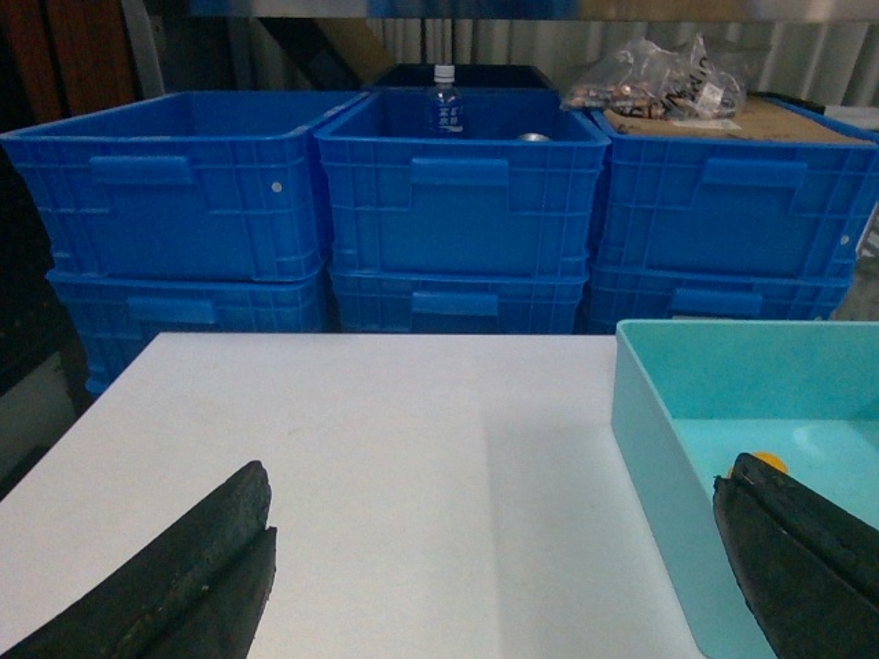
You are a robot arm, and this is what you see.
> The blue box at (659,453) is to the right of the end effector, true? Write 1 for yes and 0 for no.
1
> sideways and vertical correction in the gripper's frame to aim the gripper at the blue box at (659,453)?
0.128 m to the right; 0.176 m down
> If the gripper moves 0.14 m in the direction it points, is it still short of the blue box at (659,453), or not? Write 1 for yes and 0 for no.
1
